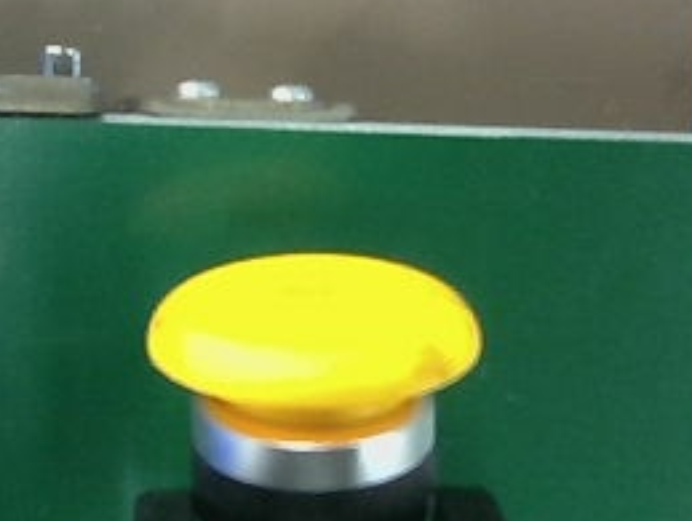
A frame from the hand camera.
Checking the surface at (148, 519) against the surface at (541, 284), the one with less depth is the surface at (148, 519).
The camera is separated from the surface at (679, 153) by 7.9 inches.
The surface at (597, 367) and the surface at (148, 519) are 3.2 inches apart.
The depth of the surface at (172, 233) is 7.2 inches.
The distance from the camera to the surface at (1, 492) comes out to 7.2 inches.
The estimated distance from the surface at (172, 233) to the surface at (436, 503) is 2.1 inches.
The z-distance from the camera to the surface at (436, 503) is 6.4 inches.
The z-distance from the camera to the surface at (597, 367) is 7.9 inches.
